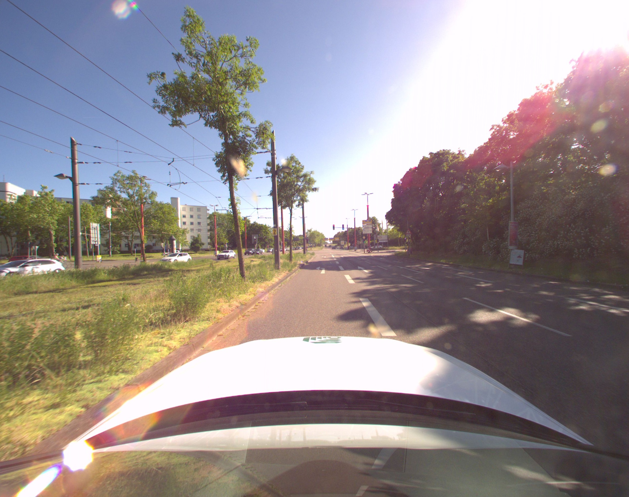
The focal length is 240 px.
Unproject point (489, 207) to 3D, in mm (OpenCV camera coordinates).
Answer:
(16845, -3816, 23199)

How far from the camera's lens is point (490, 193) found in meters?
22.3

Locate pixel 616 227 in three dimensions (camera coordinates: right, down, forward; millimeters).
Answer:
(15362, -971, 12161)

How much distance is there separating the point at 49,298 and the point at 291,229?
46.7ft

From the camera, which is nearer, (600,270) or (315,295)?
(315,295)

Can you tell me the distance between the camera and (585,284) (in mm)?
9153

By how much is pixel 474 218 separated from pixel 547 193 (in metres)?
5.14

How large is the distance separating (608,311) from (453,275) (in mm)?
7038

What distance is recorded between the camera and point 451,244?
26653mm

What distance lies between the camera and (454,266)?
1845 centimetres

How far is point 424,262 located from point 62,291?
23.4 meters

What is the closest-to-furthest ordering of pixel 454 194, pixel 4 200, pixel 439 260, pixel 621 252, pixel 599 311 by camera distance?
1. pixel 599 311
2. pixel 621 252
3. pixel 439 260
4. pixel 454 194
5. pixel 4 200

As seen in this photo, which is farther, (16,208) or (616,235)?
(16,208)

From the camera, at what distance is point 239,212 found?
27.2ft

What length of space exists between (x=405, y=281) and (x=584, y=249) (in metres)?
10.9

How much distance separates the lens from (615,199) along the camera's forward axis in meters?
11.1

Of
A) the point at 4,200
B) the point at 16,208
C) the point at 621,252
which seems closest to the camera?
the point at 621,252

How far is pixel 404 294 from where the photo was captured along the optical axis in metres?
7.51

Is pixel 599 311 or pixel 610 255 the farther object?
pixel 610 255

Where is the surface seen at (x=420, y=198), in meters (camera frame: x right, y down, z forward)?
(12.42, -5.78, 28.66)

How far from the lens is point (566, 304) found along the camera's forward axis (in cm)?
614

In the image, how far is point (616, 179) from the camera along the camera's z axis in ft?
42.3

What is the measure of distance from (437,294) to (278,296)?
5037 mm
